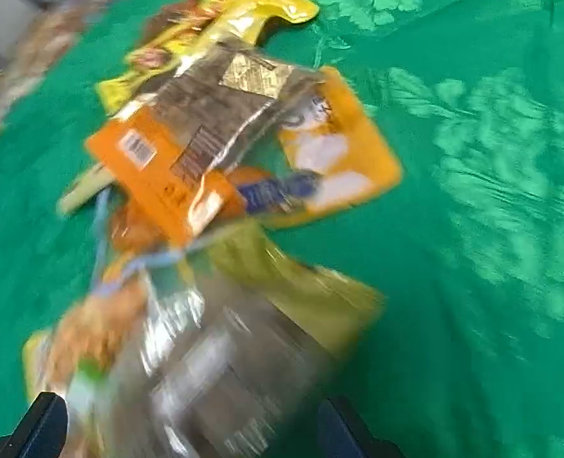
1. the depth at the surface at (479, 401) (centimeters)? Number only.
13.5
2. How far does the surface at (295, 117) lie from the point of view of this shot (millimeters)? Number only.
230
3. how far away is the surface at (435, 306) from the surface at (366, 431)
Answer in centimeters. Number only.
8.2
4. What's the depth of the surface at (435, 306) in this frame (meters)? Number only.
0.159
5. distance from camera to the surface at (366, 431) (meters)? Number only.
0.092
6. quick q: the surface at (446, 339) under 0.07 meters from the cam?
no
